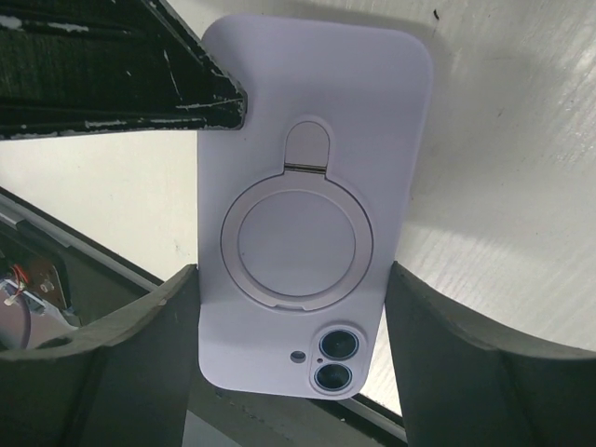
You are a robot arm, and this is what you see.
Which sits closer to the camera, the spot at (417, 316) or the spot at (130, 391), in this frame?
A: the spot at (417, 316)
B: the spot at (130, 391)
B: the spot at (130, 391)
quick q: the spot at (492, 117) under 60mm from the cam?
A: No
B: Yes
A: No
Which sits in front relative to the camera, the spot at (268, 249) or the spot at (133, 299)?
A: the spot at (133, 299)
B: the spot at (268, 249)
B: the spot at (268, 249)
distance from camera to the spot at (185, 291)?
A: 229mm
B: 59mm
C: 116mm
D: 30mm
C: 116mm
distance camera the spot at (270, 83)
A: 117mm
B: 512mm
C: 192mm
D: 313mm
A: 117mm
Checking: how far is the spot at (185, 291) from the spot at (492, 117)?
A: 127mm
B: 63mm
A: 127mm
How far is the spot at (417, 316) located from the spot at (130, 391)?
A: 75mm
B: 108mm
A: 75mm
